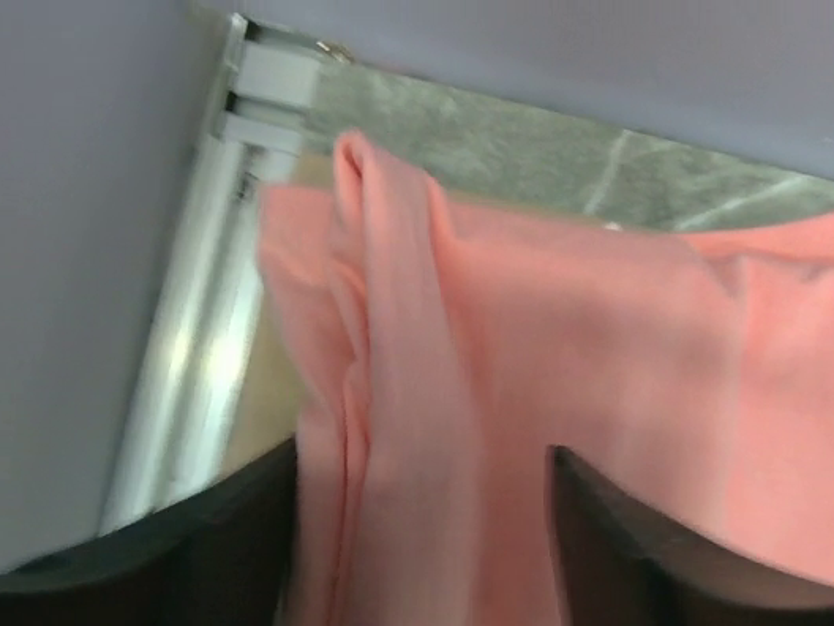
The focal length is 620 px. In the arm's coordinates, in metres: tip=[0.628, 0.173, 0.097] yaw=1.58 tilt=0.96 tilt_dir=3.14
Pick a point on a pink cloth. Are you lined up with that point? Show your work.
Pink cloth: pixel (760, 378)
Spot straight below the gripper: (426, 456)
Offset right in the picture ≈ 0.092 m
Offset up in the picture ≈ 0.022 m
Picture right, in the arm's axes = (cos(yaw), sin(yaw)) = (cos(1.58), sin(1.58)) = (-0.009, 1.000)
Picture up, in the arm's axes = (-sin(yaw), cos(yaw)) = (-1.000, -0.009)
Move = offset right × picture right + offset up × picture up = 0.092 × (-0.009, 1.000) + 0.022 × (-1.000, -0.009) = (-0.023, 0.092) m
Goal = tip + move = (0.628, 0.173) + (-0.023, 0.092) = (0.605, 0.265) m
Length of the move = √((-0.023)² + 0.092²) = 0.095 m
Lined up (within 0.02 m)? 0.095 ≥ 0.02, so no
